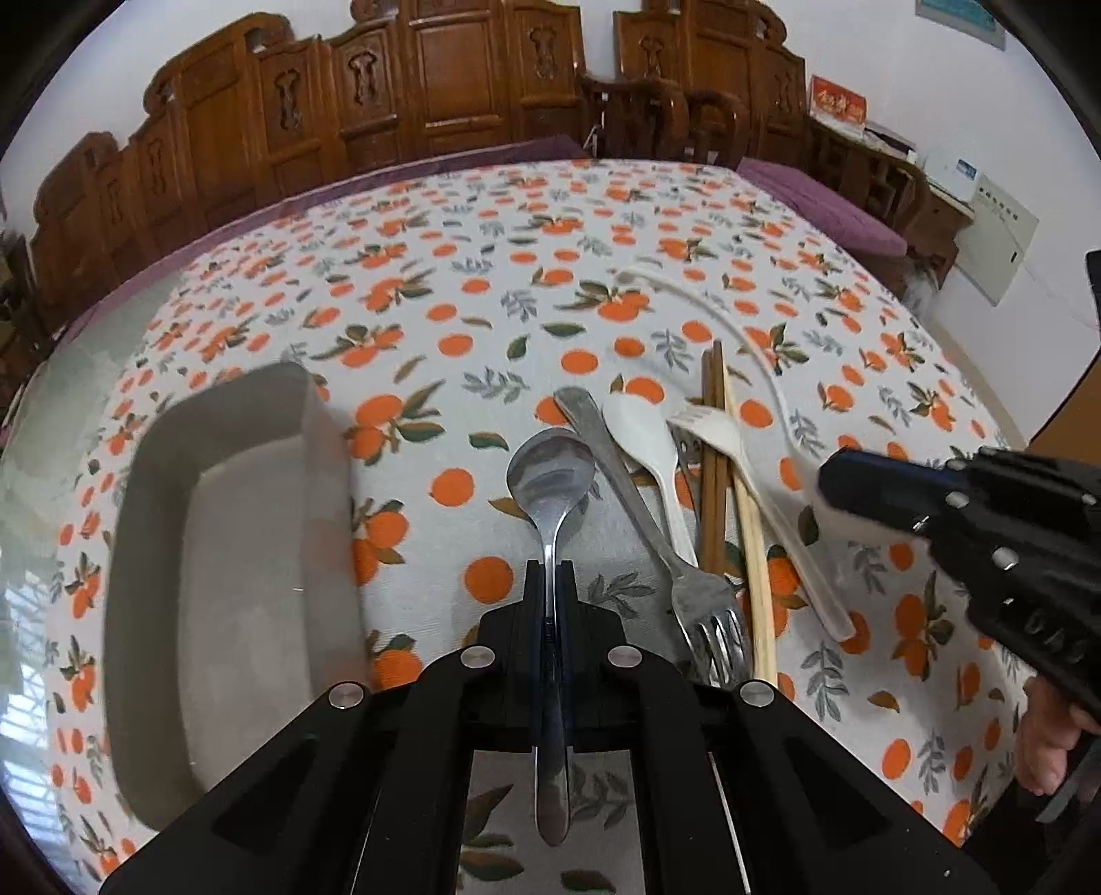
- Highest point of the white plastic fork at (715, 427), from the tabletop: 20 millimetres
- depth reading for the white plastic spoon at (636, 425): 200 millimetres
